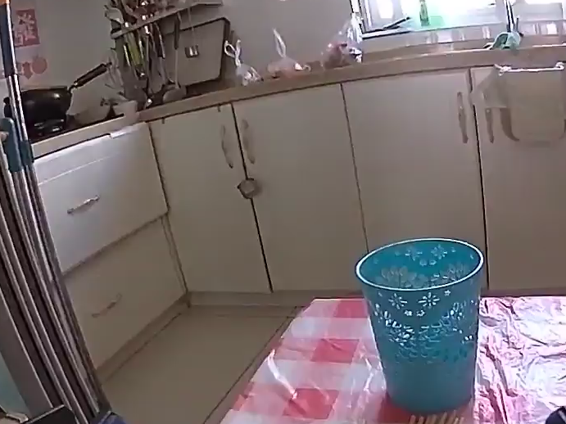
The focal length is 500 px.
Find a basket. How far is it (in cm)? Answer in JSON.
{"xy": [428, 371], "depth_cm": 49.5}
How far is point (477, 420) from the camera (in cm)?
49.5
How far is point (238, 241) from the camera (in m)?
1.703
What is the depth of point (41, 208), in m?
0.690
